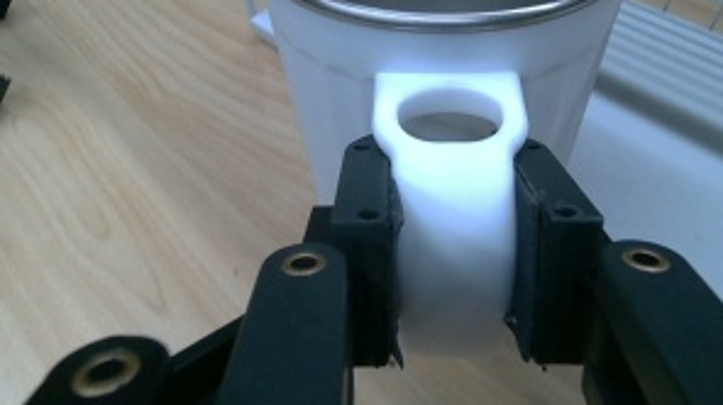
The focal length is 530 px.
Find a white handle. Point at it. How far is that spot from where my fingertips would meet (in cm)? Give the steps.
Where the fingertips would meet: at (439, 167), depth ≈ 11.2 cm
White handle: at (450, 169), depth ≈ 8.1 cm
Forward = object depth - fingertip depth = 8.1 - 11.2 = -3.1 cm
Right of the fingertips ≈ -0.1 cm
Down from the fingertips ≈ -0.1 cm
Distance = sqrt(forward^2 + right^2 + down^2) = sqrt((-3.1)^2 + (-0.1)^2 + (-0.1)^2) = 3.1 cm
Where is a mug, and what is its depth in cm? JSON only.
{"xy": [411, 59], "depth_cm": 9.5}
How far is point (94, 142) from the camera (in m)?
0.267
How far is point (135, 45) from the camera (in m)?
0.315
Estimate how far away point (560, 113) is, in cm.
12.1
